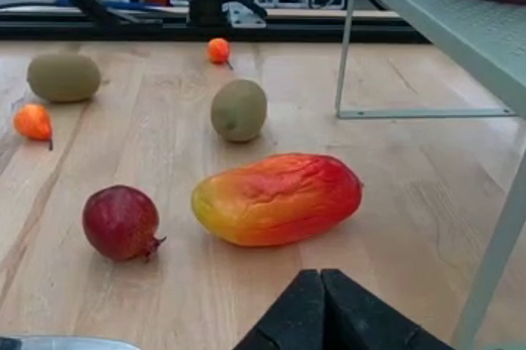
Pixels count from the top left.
**Relative to the gripper, how far over to the left or right is the small orange fruit @ (30, 121)?
[A] left: 0.235 m
[B] right: 0.235 m**
[A] left: 0.235 m

**Determine the axial distance between the fingertips and the small orange fruit @ (30, 121).
[A] 0.076 m
[B] 0.161 m
[C] 0.341 m
[D] 0.721 m**
[C] 0.341 m

